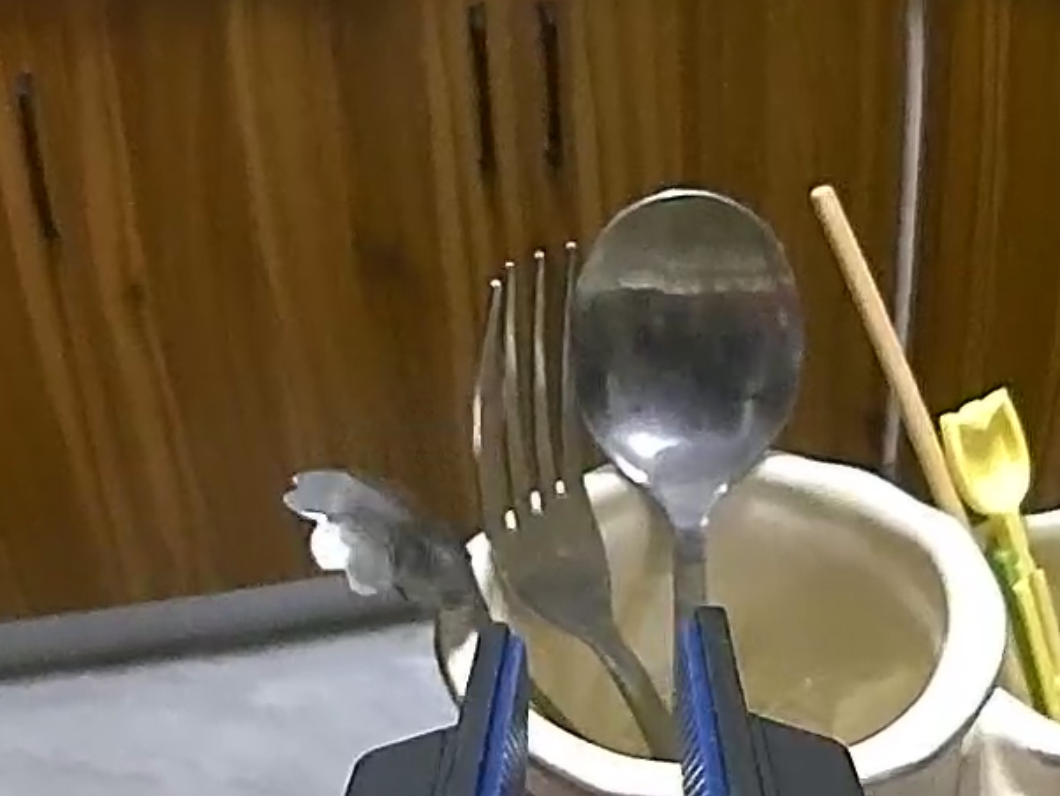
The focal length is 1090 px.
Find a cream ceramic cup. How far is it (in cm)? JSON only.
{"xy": [867, 619], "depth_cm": 18.1}
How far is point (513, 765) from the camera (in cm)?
10.0
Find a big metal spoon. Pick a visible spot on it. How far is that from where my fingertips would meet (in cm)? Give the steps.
Where the fingertips would meet: pixel (609, 670), depth ≈ 13.1 cm
Big metal spoon: pixel (691, 309), depth ≈ 16.4 cm
Forward = object depth − fingertip depth = 16.4 − 13.1 = 3.3 cm
Right of the fingertips ≈ 1.2 cm
Down from the fingertips ≈ -4.7 cm
Straight-line distance = √(forward² + right² + down²) = √(3.3² + 1.2² + (-4.7)²) = 5.9 cm
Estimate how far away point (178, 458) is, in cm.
100.0
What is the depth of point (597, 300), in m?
0.167
